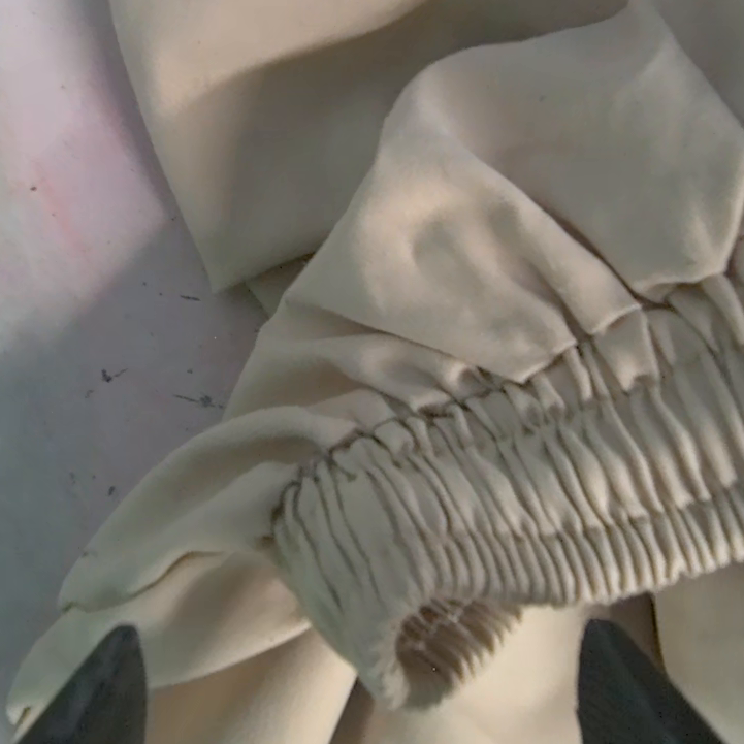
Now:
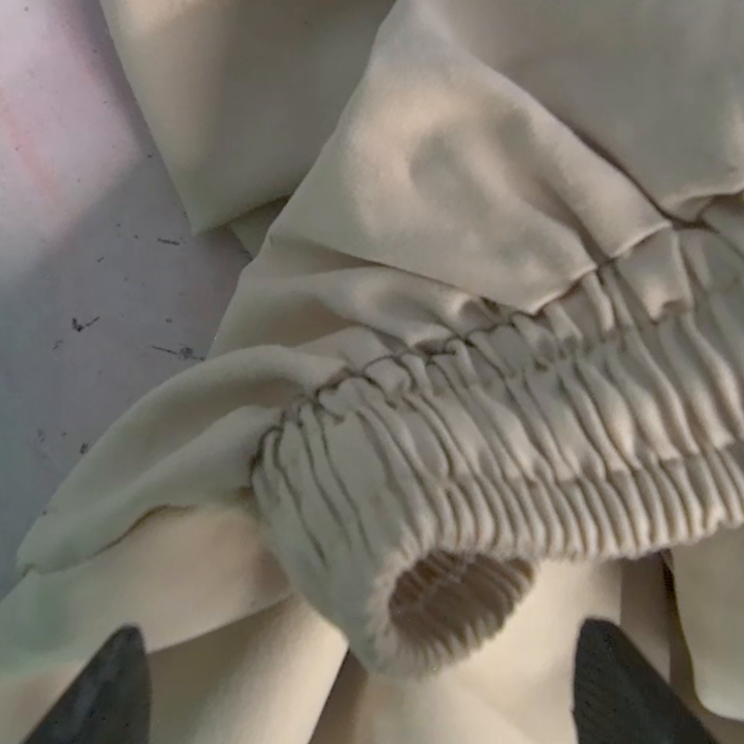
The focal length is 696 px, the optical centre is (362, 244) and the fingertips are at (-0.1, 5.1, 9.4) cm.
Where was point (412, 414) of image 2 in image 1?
[415, 474]
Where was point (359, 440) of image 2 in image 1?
[369, 497]
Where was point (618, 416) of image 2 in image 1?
[594, 477]
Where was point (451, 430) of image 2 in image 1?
[449, 489]
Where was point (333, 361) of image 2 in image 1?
[346, 423]
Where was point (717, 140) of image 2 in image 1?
[679, 236]
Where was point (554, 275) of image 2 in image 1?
[540, 348]
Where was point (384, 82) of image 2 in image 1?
[390, 173]
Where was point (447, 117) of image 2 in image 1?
[445, 205]
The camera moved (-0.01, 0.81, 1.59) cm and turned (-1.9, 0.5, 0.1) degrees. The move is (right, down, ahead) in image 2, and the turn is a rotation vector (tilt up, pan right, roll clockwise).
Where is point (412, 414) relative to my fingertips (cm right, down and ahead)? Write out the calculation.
Same point in image 1: (415, 474)
Lens distortion: small, but non-square pixels can throw off triangulation
Depth ≈ 11.5 cm
Right of the camera ≈ 0.8 cm
Down from the camera ≈ 2.6 cm
From the fingertips = (right, down, depth) − fingertips = (0.8, 2.6, 11.5) − (-0.1, 5.1, 9.4) = (0.9, -2.5, 2.1) cm
Would the fingertips close on that exact spot? no
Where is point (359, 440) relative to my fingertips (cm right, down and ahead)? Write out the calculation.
Same point in image 1: (369, 497)
Lens distortion: small, but non-square pixels can throw off triangulation
Depth ≈ 11.3 cm
Right of the camera ≈ 0.0 cm
Down from the camera ≈ 2.9 cm
From the fingertips = (right, down, depth) − fingertips = (0.0, 2.9, 11.3) − (-0.1, 5.1, 9.4) = (0.1, -2.2, 1.9) cm
Would the fingertips close on that exact spot? no
